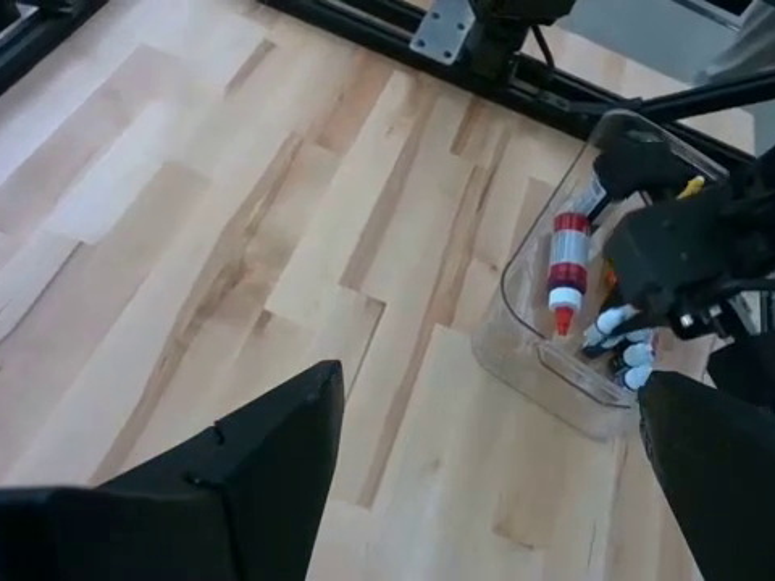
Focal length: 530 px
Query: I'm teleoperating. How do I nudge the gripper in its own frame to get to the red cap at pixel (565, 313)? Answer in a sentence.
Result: In the gripper's own frame, the offset from the fingertips to the red cap at pixel (565, 313) is 0.087 meters to the right, 0.111 meters down and 0.316 meters forward.
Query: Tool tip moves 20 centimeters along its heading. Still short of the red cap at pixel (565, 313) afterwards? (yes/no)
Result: Yes.
